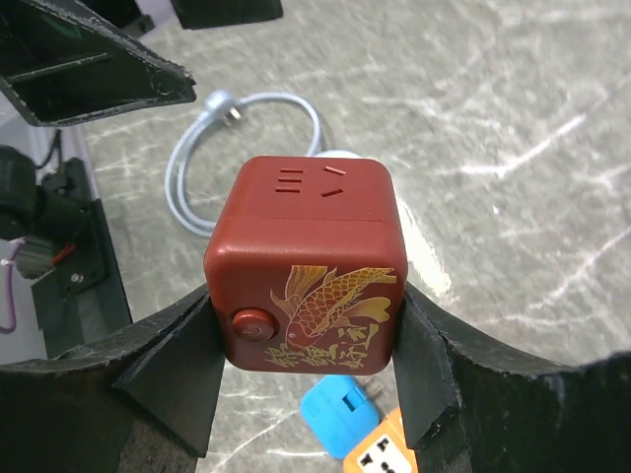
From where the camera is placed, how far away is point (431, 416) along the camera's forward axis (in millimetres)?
85

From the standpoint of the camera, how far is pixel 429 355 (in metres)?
0.087

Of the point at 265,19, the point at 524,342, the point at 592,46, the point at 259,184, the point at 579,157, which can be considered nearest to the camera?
the point at 259,184

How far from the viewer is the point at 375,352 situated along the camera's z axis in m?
0.124

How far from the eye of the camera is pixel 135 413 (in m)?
0.074

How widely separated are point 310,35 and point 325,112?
12.2cm

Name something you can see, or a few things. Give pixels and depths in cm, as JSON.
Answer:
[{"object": "dark red cube plug", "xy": [308, 260], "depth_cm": 10.2}]

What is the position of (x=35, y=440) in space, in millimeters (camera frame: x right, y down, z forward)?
(-40, 29, 54)

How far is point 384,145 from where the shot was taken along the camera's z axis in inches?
16.97

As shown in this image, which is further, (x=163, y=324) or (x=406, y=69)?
(x=406, y=69)

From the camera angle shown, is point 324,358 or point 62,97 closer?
point 324,358

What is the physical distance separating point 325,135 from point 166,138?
0.228m

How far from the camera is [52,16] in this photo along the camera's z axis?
0.501ft

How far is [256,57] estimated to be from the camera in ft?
1.708

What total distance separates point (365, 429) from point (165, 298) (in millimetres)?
268

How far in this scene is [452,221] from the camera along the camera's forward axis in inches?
15.23

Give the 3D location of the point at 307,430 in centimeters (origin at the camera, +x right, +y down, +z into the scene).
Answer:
(-1.5, 18.7, 36.9)

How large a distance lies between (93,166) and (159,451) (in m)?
0.568
